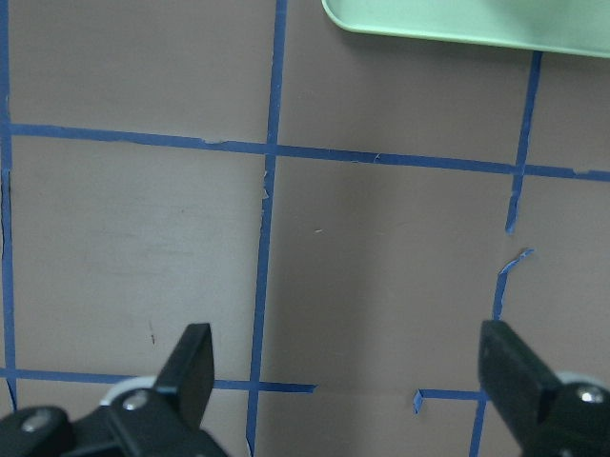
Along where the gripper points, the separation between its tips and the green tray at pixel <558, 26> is 29 cm.
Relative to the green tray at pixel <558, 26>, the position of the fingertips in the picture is lower.
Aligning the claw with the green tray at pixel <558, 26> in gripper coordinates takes 21 cm to the right and 17 cm up.
